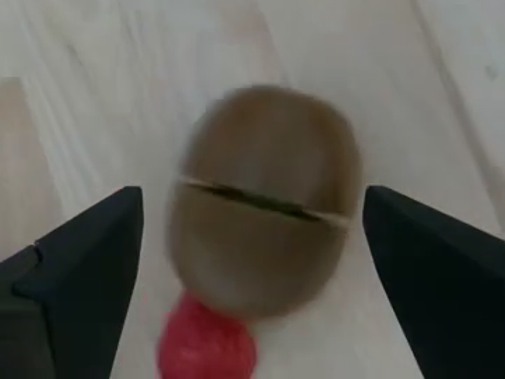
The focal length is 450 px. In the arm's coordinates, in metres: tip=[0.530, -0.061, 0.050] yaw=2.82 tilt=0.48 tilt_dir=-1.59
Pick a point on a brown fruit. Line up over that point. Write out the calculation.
Brown fruit: at (273, 148)
Spot straight below the gripper: (258, 210)
Gap right in the picture ≈ 0.003 m
Gap up in the picture ≈ 0.015 m
Picture right, in the arm's axes = (cos(yaw), sin(yaw)) = (cos(2.82), sin(2.82)) = (-0.949, 0.316)
Picture up, in the arm's axes = (-sin(yaw), cos(yaw)) = (-0.316, -0.949)
Move = gap right × picture right + gap up × picture up = 0.003 × (-0.949, 0.316) + 0.015 × (-0.316, -0.949) = (-0.008, -0.013) m
Target = tip + move = (0.530, -0.061) + (-0.008, -0.013) = (0.522, -0.074) m
Distance to move = √((-0.008)² + (-0.013)²) = 0.015 m
Lined up already (within 0.02 m)? 0.015 < 0.02, so yes
